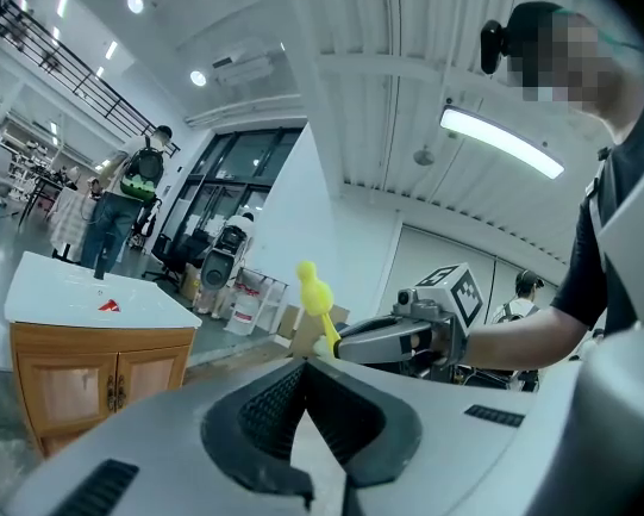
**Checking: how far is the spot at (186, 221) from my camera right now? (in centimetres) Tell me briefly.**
The camera sees the spot at (186, 221) at a depth of 404.6 cm.

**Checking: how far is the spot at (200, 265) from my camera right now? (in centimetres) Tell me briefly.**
The camera sees the spot at (200, 265) at a depth of 237.4 cm.

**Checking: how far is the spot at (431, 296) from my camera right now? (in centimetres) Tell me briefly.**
The camera sees the spot at (431, 296) at a depth of 20.2 cm.

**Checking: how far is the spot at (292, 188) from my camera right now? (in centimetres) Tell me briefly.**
The camera sees the spot at (292, 188) at a depth of 324.8 cm.

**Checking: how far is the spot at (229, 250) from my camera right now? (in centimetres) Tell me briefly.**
The camera sees the spot at (229, 250) at a depth of 193.8 cm.

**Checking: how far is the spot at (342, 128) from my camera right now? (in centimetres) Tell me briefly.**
The camera sees the spot at (342, 128) at a depth of 191.8 cm.

